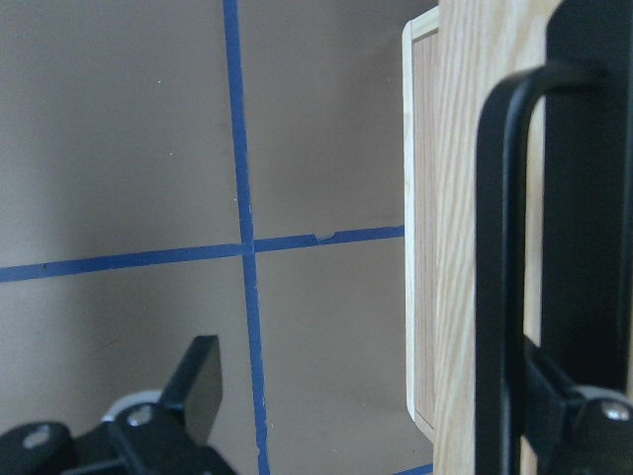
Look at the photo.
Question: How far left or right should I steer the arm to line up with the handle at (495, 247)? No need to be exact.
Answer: 3 centimeters right

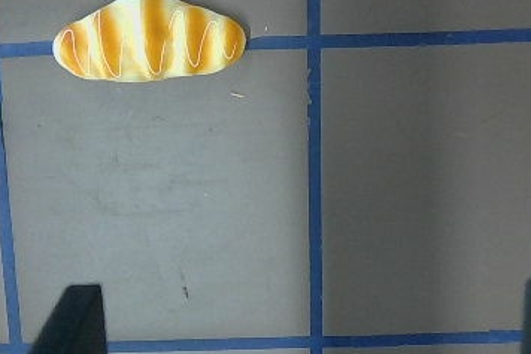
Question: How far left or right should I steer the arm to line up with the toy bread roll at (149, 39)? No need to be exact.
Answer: 10 centimeters left

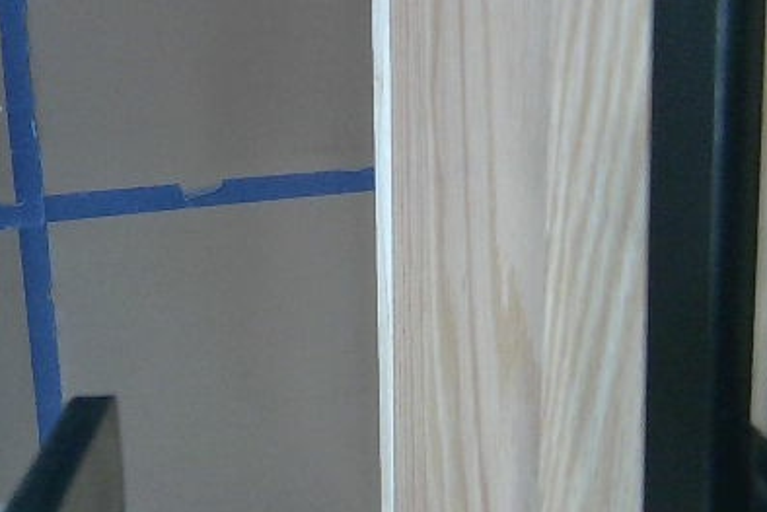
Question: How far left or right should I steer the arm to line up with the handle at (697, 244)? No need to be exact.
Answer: 4 centimeters right

